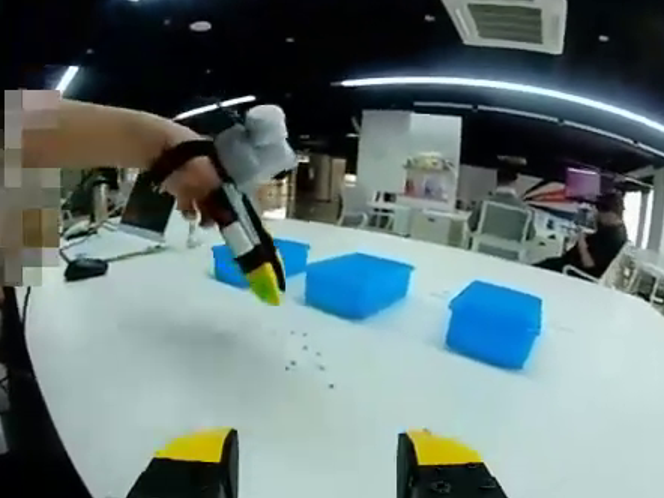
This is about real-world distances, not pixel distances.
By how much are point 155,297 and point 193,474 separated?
1.434 feet

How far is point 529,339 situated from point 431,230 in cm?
301.9

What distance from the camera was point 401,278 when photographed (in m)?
0.504

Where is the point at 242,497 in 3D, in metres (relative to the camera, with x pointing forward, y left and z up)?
(0.142, 0.053, -0.149)

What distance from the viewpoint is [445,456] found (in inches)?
3.04

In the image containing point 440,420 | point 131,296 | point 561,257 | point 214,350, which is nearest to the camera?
point 440,420

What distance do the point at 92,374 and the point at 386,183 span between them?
469.8cm

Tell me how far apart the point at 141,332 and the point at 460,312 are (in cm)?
38.7

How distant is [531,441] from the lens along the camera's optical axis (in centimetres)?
19.3

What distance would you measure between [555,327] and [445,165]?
12.581ft

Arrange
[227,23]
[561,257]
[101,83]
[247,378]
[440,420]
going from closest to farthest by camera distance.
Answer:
[440,420] → [247,378] → [561,257] → [227,23] → [101,83]

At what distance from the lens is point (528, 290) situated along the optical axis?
2.127 ft

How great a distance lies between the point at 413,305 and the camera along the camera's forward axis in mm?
497

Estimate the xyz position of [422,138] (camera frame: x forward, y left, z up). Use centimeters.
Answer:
(406.5, -124.8, 153.8)

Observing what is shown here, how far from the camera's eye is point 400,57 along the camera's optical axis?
306.6 centimetres

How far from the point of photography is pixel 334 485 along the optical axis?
16.1 centimetres

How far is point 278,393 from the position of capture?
0.253m

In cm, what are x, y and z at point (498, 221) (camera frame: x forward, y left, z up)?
(243.7, -141.1, 26.7)

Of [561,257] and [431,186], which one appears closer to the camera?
[561,257]

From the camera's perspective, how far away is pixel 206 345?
0.317 meters

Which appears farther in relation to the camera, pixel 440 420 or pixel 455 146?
pixel 455 146

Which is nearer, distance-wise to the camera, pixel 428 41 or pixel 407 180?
pixel 428 41

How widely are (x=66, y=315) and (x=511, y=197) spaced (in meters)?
2.897
